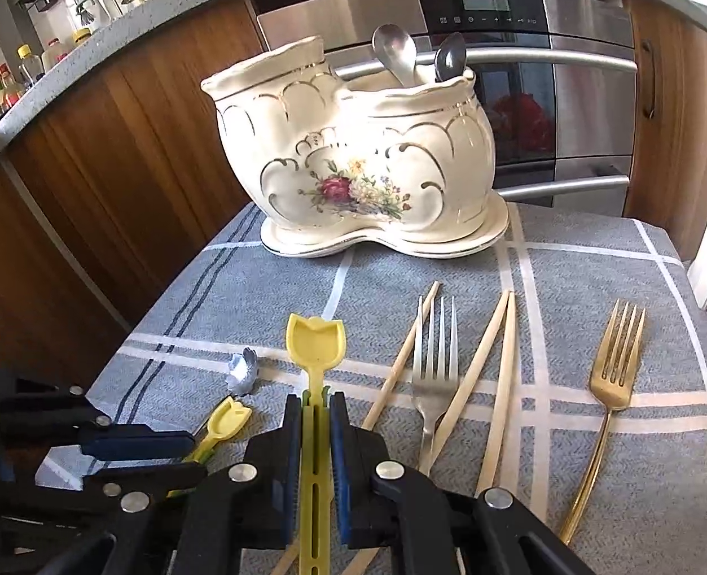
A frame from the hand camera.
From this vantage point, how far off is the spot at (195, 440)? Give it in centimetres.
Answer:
Roughly 16.7 centimetres from the viewpoint.
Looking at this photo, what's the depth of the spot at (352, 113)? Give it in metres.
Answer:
That's 0.173 metres.
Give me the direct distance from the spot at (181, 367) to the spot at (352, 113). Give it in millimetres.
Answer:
Around 195 millimetres, point to point.
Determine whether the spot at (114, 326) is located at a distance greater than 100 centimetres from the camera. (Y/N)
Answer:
N
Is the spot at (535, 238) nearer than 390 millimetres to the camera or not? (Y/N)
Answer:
Y
